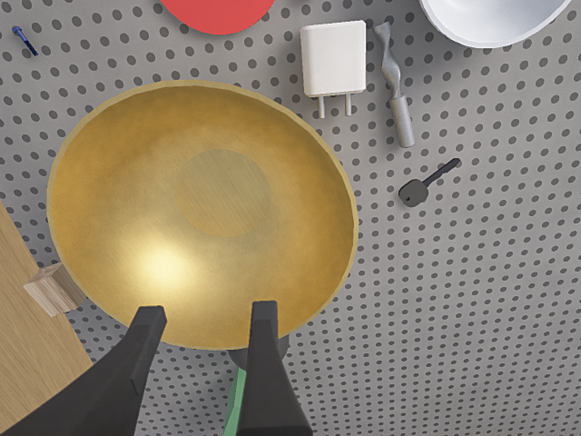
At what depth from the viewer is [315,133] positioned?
0.194m

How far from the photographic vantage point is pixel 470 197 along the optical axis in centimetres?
29.8

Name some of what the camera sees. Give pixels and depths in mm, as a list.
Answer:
- bowl (201, 211): 292 mm
- plug (333, 61): 227 mm
- bolt (24, 40): 233 mm
- key (420, 188): 289 mm
- block (54, 290): 298 mm

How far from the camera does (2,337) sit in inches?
62.30

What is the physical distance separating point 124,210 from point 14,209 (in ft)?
0.347

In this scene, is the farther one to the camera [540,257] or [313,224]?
[540,257]

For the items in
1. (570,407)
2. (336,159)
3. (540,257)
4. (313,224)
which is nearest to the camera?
(336,159)

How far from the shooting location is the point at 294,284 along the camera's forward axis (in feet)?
0.923

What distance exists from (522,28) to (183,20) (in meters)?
0.212

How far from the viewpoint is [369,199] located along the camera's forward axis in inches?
11.65

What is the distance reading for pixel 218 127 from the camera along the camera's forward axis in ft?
0.836

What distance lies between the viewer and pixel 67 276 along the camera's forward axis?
30.9 cm

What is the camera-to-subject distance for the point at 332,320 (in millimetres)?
356

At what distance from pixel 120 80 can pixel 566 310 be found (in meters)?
0.457

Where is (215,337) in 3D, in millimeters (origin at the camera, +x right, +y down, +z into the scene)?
(-58, 92, 272)

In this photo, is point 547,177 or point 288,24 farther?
point 547,177

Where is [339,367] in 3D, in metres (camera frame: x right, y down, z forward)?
(0.054, 0.164, 0.388)

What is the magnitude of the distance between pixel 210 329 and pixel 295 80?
0.651 ft
